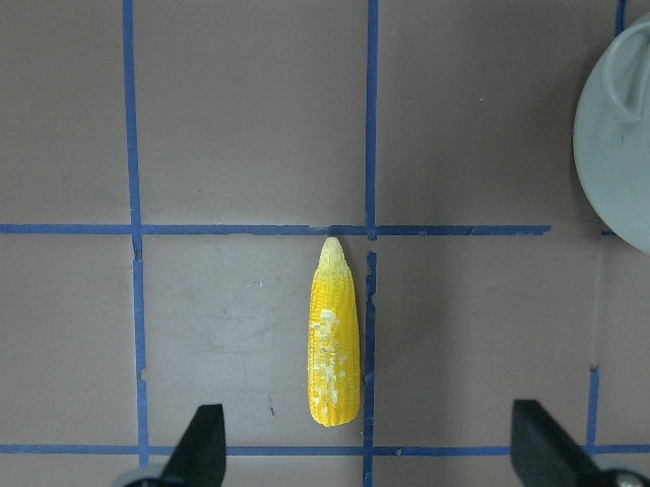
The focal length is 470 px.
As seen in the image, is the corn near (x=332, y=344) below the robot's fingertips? no
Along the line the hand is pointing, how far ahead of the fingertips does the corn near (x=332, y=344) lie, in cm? 28.2
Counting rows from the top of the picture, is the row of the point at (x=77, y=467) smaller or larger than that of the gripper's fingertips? larger
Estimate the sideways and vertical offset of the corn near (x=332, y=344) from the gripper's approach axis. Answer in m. 0.010 left, 0.069 down
